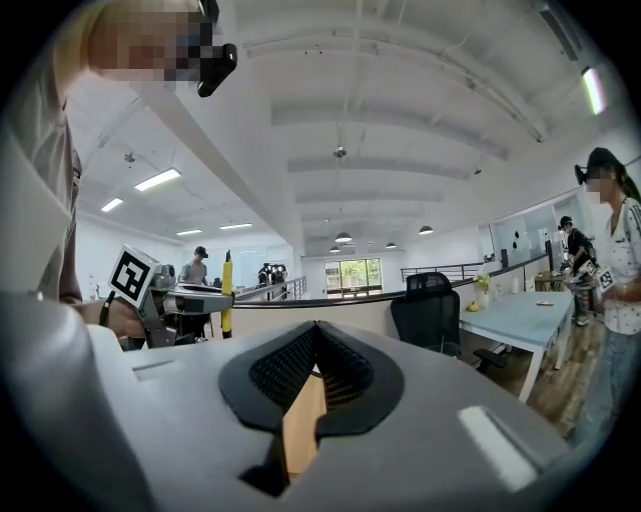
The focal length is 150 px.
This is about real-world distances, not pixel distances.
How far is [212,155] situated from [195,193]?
13.073 ft

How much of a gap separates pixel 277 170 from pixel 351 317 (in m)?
2.93

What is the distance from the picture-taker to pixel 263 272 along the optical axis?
187.71 inches

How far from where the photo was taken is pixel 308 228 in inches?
254.98

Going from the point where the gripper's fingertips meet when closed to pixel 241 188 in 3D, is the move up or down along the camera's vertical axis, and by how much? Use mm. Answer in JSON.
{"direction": "up", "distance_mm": 755}

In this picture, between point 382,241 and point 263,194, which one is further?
point 382,241

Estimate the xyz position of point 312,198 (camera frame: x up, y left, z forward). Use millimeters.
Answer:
(1752, 242, 4853)

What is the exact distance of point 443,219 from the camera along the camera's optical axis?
4903 mm

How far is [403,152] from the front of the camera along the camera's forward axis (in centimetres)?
296.5

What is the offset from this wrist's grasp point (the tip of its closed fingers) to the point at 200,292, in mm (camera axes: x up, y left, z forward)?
(-14, 186, 97)

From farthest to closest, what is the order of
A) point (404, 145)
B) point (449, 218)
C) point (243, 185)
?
point (449, 218) → point (404, 145) → point (243, 185)

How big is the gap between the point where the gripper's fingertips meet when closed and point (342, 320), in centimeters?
97.6

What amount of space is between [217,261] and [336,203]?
5.09m

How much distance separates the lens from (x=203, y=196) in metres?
3.84

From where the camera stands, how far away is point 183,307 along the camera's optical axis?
158 millimetres

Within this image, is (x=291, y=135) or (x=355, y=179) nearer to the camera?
(x=291, y=135)

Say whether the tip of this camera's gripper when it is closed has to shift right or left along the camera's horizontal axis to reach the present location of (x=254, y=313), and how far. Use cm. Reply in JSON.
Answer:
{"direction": "left", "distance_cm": 46.0}

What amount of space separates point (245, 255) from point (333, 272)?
370.3cm

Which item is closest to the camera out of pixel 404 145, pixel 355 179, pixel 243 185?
pixel 243 185

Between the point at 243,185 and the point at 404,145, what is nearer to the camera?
the point at 243,185

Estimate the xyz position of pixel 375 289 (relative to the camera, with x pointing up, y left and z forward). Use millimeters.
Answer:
(-1753, -2501, 6577)

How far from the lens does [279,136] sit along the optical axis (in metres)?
2.47

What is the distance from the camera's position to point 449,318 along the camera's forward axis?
0.80 meters

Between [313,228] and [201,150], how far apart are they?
5.66 metres

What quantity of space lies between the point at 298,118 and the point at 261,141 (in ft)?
2.48

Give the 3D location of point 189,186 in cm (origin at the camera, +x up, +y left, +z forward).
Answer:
(179.8, 361.4, 323.2)

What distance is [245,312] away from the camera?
3.243ft
